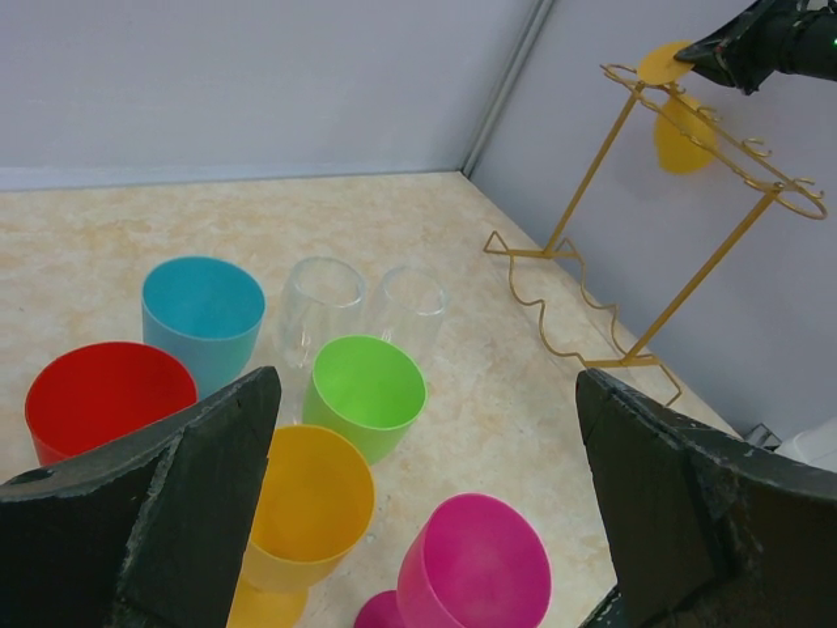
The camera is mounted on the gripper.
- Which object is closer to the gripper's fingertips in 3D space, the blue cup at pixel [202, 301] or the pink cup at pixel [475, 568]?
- The pink cup
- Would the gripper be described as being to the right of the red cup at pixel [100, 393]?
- Yep
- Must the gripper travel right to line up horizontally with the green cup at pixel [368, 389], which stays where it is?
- Nope
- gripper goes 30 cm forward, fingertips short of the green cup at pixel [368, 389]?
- Nope
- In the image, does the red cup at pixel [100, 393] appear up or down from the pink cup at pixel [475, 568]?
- Up
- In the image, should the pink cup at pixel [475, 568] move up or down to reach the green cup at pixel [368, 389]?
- Up
